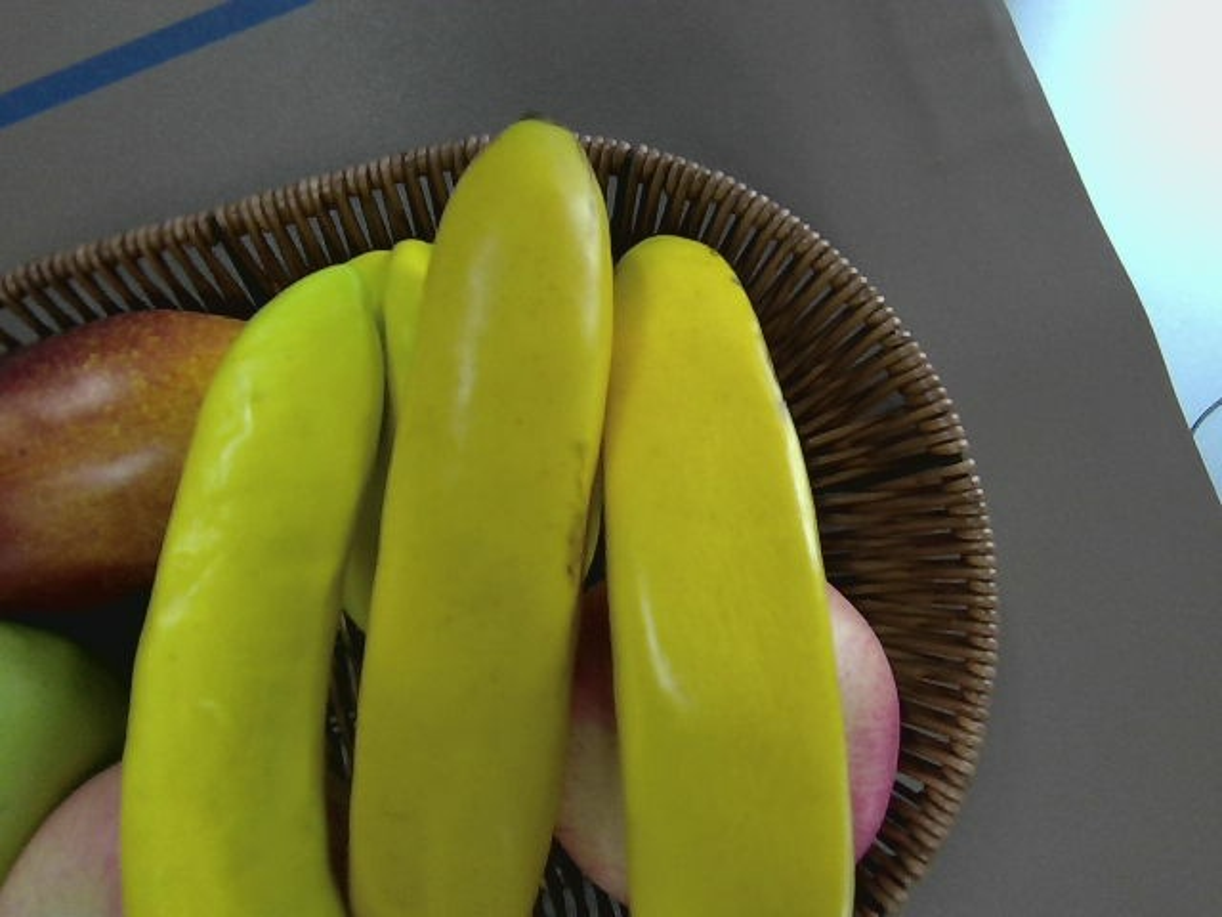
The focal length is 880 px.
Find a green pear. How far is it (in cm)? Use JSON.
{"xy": [62, 698], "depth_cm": 20.6}
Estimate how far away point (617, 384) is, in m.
0.149
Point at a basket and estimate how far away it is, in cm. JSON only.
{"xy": [905, 535], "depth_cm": 22.9}
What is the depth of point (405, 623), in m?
0.139
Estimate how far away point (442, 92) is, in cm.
26.5
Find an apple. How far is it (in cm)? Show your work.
Position in the image: (100, 400)
Edge pixels: (122, 314), (122, 595)
Apparent size = 595 - 314 = 281 px
True size ~ 6.8 cm
Distance = focal length * true size / apparent size = 880 * 6.8 / 281 = 21.3 cm
